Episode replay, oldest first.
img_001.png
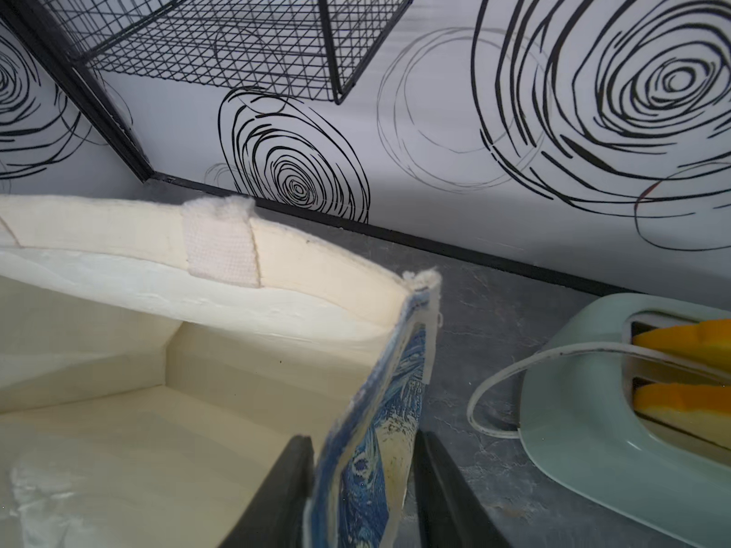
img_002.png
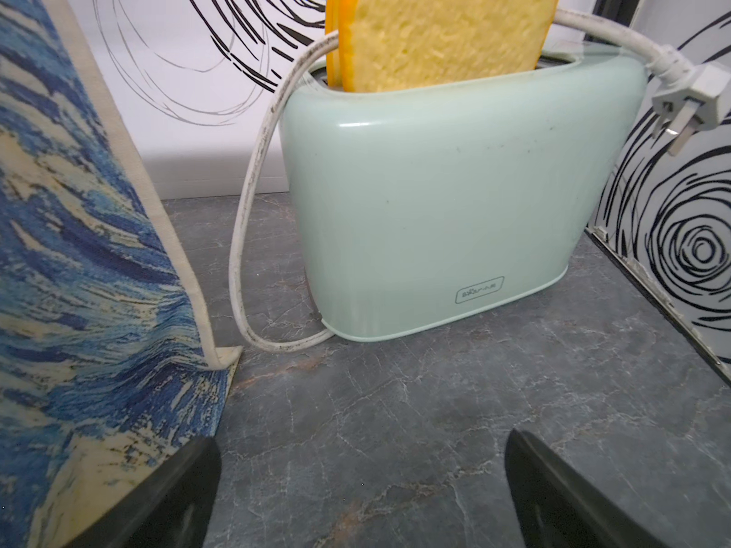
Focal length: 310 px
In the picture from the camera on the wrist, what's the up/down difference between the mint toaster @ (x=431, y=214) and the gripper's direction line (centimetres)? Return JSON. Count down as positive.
{"down_cm": -3.9}

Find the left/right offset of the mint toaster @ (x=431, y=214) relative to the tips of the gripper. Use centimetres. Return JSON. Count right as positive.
{"right_cm": 3.7}

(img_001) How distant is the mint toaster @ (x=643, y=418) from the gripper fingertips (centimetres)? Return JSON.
{"value_cm": 21.6}

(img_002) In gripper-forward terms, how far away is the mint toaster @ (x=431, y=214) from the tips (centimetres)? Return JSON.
{"value_cm": 10.4}

